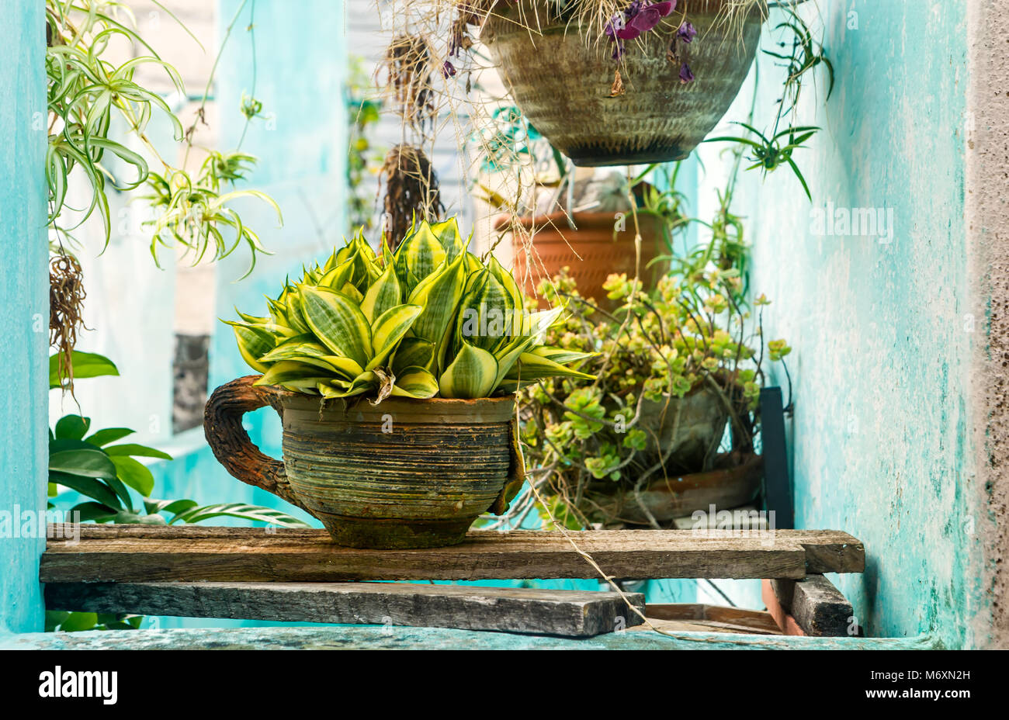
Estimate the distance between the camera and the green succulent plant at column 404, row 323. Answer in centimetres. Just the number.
101.5

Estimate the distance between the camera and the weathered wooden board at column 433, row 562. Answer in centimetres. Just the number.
105.4

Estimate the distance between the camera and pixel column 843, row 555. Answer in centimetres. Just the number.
112.7

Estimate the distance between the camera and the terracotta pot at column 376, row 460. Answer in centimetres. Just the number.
103.2

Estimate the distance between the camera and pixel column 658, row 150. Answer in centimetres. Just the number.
123.7

